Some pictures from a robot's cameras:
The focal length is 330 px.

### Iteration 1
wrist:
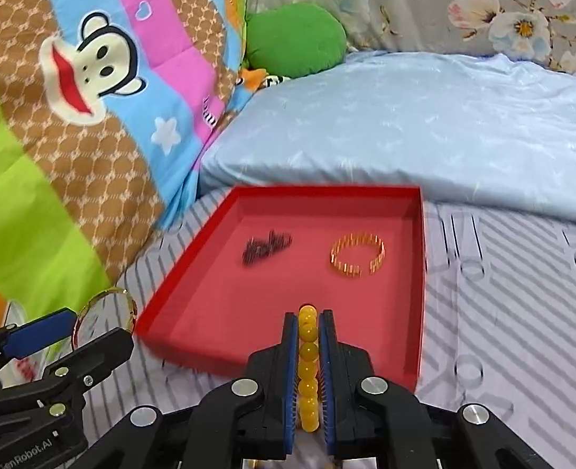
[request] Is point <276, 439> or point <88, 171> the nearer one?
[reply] point <276, 439>
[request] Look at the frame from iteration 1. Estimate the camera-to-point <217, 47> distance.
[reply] 61.0 centimetres

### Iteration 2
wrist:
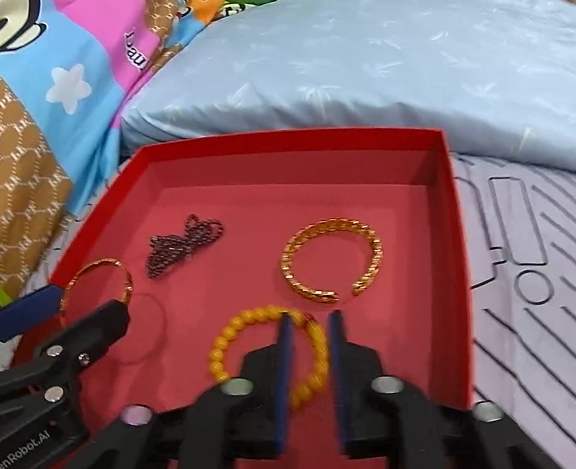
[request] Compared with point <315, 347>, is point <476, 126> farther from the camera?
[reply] yes
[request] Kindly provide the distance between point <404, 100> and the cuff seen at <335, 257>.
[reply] 14.6 centimetres
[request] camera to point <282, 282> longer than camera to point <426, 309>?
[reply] yes
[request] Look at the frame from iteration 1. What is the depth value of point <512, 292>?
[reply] 26.2 centimetres

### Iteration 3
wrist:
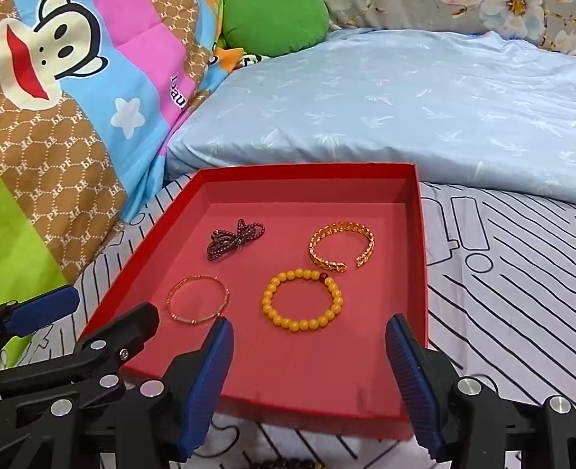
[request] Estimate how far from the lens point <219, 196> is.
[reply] 37.9 centimetres
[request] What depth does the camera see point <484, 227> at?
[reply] 27.5 centimetres
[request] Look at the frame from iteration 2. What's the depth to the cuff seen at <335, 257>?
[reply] 19.5 centimetres
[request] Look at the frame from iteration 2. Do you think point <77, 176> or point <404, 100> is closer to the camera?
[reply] point <404, 100>
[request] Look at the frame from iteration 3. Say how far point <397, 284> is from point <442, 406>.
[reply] 18.9 centimetres
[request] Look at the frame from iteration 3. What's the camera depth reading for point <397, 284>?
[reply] 25.0 centimetres
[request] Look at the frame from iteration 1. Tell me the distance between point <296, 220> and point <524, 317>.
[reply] 29.0 centimetres
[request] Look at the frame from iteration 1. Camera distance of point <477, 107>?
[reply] 54.5 centimetres
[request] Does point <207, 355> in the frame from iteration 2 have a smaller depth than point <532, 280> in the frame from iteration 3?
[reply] yes
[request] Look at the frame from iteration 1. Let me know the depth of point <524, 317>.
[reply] 23.6 centimetres
